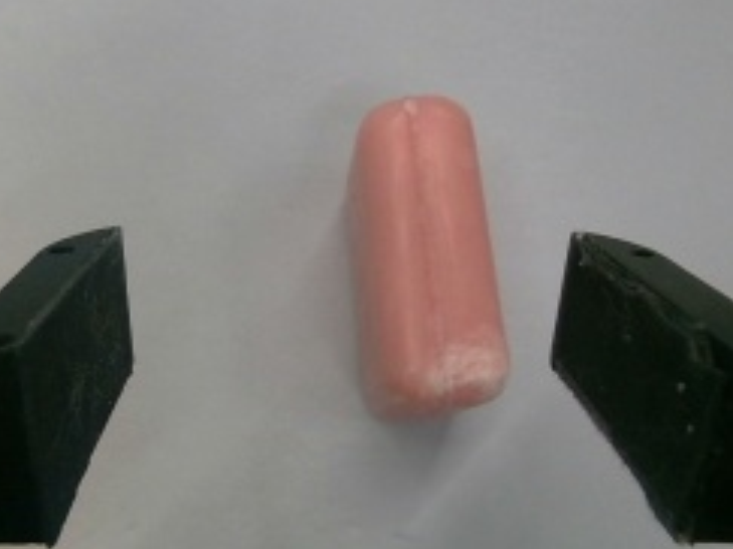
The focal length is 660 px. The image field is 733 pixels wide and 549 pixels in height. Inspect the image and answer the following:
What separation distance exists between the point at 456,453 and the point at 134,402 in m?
0.096

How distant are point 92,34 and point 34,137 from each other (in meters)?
0.043

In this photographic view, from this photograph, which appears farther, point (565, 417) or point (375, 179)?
point (565, 417)

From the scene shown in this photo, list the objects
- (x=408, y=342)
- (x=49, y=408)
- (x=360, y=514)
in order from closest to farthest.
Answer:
(x=49, y=408) → (x=408, y=342) → (x=360, y=514)

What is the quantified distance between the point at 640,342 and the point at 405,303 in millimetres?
67

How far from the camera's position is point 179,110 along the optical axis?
0.710ft

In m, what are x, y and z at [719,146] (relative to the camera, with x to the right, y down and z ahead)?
(0.117, -0.043, 0.232)

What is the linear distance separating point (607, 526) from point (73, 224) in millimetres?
185

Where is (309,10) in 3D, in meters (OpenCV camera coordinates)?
(-0.021, -0.093, 0.232)

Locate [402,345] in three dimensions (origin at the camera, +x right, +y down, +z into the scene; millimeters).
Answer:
(8, 16, 149)

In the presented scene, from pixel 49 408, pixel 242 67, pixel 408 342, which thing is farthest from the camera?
pixel 242 67

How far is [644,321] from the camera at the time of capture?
0.293ft

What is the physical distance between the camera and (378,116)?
16.5 cm

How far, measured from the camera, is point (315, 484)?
0.613 ft

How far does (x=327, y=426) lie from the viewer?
0.192 m

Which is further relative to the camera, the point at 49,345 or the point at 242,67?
the point at 242,67

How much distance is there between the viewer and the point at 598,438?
20.0cm

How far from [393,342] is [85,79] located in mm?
146

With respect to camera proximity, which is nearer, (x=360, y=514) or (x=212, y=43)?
(x=360, y=514)

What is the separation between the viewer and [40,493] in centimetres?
7.3

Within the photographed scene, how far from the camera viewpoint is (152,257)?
20.1cm

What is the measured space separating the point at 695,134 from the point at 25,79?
228mm

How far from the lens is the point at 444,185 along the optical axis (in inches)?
6.24
